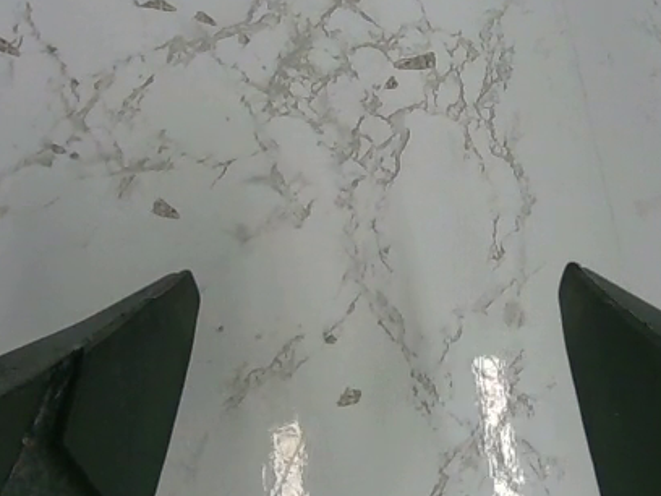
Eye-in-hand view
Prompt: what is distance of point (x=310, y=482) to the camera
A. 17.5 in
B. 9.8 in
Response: B

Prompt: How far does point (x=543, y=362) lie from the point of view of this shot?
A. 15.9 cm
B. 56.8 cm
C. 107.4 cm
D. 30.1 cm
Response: D

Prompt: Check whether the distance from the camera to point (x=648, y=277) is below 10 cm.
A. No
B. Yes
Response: A

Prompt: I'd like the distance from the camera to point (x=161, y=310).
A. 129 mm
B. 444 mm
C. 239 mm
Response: A

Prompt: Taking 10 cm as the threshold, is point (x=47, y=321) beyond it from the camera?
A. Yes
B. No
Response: A

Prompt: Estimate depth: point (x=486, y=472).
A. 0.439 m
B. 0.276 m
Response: B

